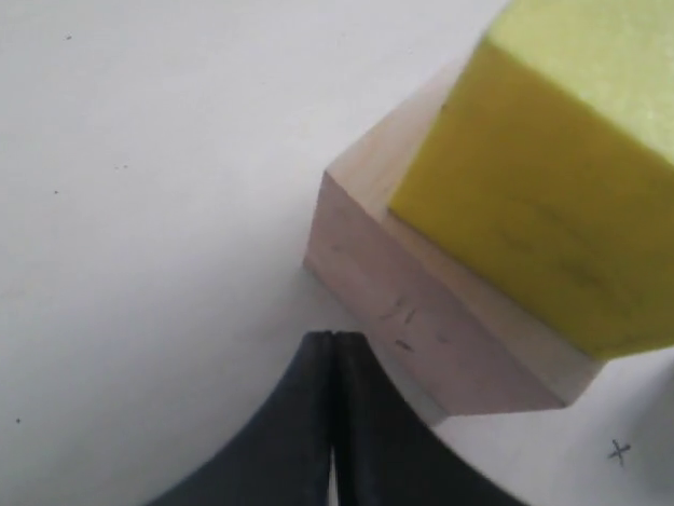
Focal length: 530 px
How far apart are the spot at (x=209, y=454) and the spot at (x=577, y=134) in real space, point to point?
[A] 57.9 cm
[B] 15.2 cm
[C] 29.6 cm
[B] 15.2 cm
How far apart are the spot at (x=525, y=199) and the spot at (x=139, y=447) in real space, point to point?
[A] 14.6 cm
[B] 7.8 cm
[A] 14.6 cm
How far apart are the spot at (x=498, y=23) and the spot at (x=531, y=247) in real space, point to point?
[A] 2.8 cm
[B] 4.5 cm
[B] 4.5 cm
depth from camera for the spot at (x=272, y=411)
[A] 16.9 cm
[B] 8.3 cm
[B] 8.3 cm
Is the spot at (x=531, y=247) less than 21 cm out from the lens?
[A] No
[B] Yes
[B] Yes
Which of the two, the spot at (x=577, y=134) or the spot at (x=209, y=454), is further from the camera?
[A] the spot at (x=577, y=134)
[B] the spot at (x=209, y=454)
[B] the spot at (x=209, y=454)
